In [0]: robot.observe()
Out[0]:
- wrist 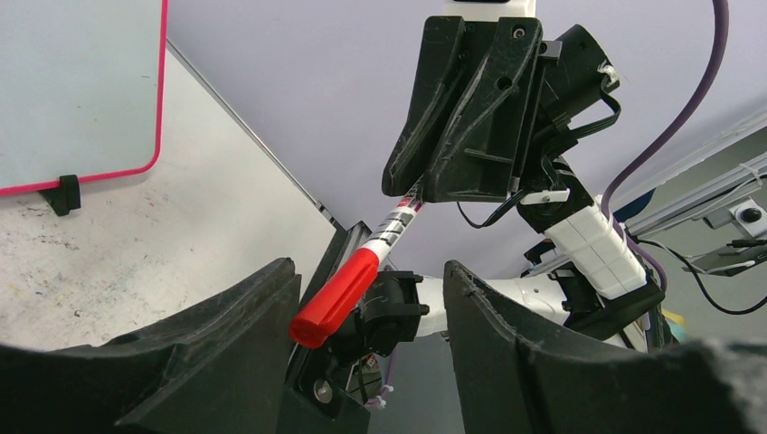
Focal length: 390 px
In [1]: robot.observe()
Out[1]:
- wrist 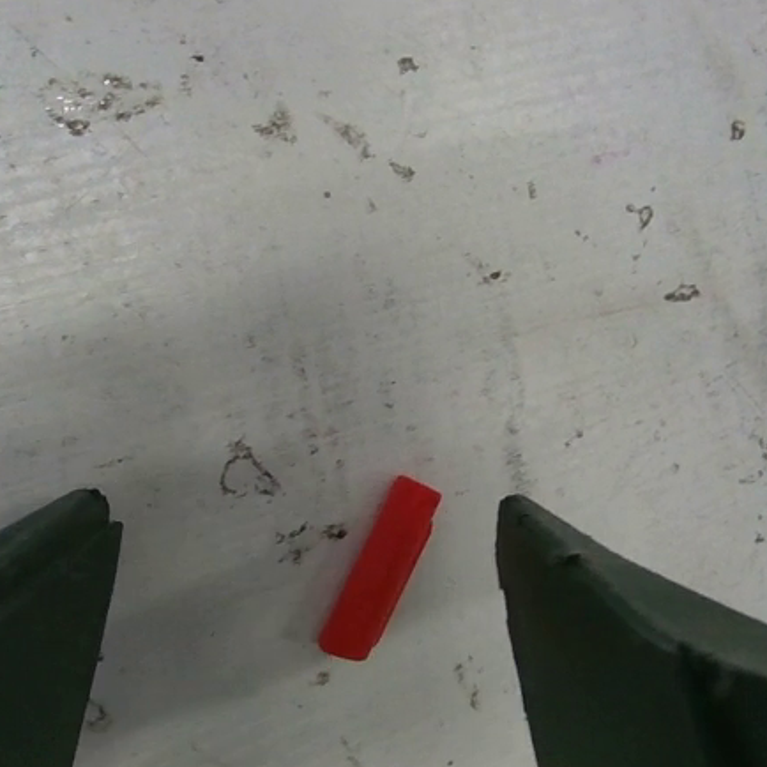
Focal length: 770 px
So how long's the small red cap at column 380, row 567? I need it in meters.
~0.043 meters.

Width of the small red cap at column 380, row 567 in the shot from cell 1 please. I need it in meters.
~0.013 meters.

